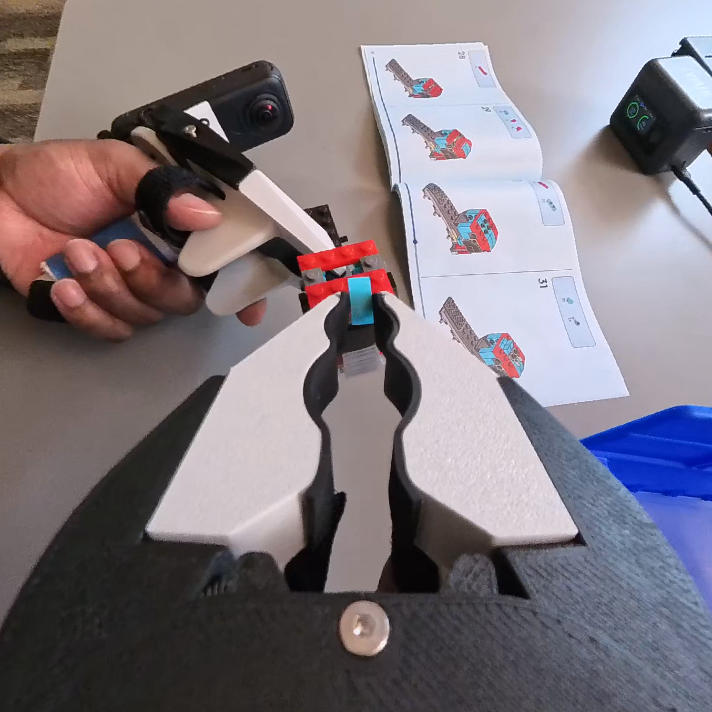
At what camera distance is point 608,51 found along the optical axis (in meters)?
0.430

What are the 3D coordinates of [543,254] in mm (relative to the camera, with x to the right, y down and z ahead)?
(139, -76, 304)

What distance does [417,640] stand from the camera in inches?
2.01

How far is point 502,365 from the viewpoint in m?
0.276

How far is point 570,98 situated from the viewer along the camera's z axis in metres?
0.394

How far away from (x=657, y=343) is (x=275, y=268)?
0.263 metres

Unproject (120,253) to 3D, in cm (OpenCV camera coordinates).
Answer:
(-11.6, -5.2, 21.1)

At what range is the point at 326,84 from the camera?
0.383 meters

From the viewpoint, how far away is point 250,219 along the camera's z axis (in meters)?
0.202

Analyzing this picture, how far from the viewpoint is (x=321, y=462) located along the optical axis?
0.077 meters

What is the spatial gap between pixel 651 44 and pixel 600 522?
0.597 meters

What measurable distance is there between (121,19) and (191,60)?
3.75 inches

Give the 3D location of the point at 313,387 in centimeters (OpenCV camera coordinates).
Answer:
(-0.9, 0.7, 9.6)

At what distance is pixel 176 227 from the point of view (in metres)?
0.201

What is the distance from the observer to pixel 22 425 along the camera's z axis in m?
0.247

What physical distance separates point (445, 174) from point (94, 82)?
31.7 cm

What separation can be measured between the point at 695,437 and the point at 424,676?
0.600ft

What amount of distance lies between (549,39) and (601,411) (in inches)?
16.27
